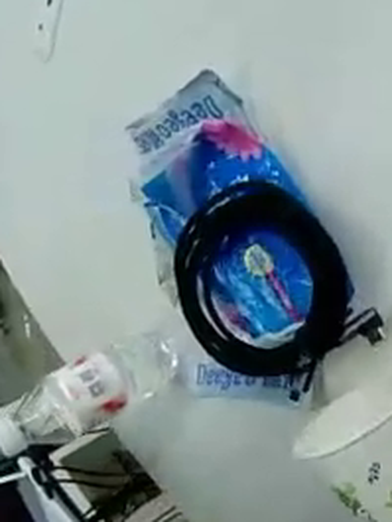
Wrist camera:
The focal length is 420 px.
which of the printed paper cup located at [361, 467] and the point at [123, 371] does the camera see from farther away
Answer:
The point at [123, 371]
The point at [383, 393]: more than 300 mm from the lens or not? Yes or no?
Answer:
No
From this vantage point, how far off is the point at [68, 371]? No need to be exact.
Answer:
322 mm
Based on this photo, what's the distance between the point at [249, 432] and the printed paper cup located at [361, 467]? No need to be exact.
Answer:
164 mm
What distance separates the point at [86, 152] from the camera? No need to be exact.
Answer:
390 mm
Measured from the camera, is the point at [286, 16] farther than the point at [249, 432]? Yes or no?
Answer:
No
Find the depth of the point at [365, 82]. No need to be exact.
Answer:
176 mm
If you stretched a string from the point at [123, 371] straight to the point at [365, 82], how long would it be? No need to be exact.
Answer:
278 mm
